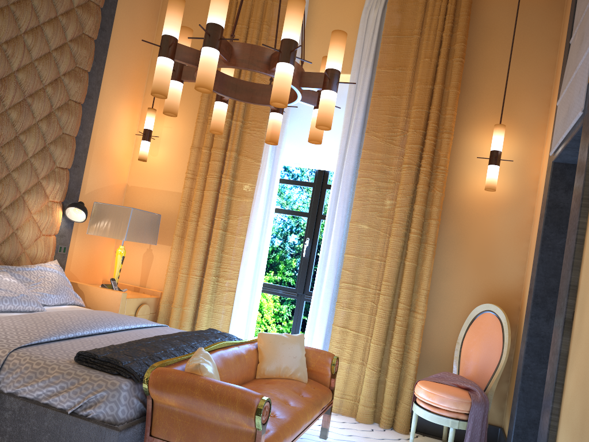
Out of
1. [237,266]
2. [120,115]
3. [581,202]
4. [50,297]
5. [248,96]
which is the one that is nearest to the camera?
[581,202]

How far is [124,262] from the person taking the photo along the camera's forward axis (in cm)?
525

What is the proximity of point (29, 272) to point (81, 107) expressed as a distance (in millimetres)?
1519

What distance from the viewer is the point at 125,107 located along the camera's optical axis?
5.14 m

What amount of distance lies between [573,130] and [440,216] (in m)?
1.47

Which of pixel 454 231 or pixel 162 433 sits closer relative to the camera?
pixel 162 433

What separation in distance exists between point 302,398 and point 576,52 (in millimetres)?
2696

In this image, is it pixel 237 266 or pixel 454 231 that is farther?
pixel 237 266

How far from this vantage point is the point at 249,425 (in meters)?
2.25

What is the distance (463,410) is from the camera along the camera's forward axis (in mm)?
3508

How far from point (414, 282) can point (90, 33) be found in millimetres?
3504

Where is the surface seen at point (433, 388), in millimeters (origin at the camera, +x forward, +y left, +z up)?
(3627, -988, -1112)

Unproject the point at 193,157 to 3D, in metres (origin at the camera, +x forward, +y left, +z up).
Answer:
(4.91, 0.97, 0.72)

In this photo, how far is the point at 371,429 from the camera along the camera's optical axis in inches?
159

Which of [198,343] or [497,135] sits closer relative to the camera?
[198,343]

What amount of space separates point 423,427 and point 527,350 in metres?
1.30

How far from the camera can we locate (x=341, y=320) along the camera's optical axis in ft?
14.4

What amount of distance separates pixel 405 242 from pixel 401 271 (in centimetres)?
25

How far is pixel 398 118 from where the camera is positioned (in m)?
4.41

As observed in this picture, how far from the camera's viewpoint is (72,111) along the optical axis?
14.3 ft

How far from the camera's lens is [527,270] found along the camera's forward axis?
408 cm

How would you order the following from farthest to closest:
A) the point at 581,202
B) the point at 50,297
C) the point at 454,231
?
the point at 454,231 → the point at 50,297 → the point at 581,202

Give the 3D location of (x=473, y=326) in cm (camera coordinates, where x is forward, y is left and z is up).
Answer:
(405, -142, -75)
